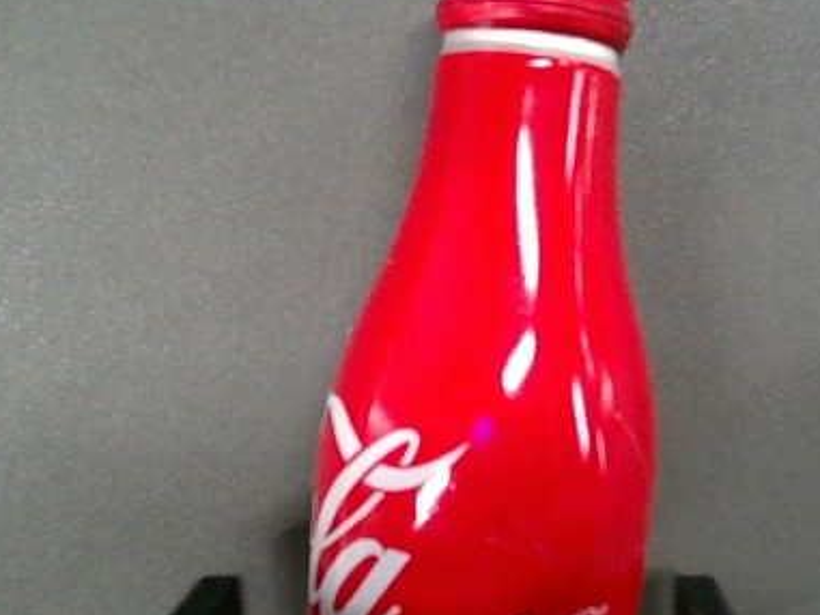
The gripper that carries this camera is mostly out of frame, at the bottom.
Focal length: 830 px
which way in the cam pic up or down so the jaws face the bottle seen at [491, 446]
Use a full sentence.
=> To aim directly at the bottle, the end effector must shift, in its own camera frame, up.
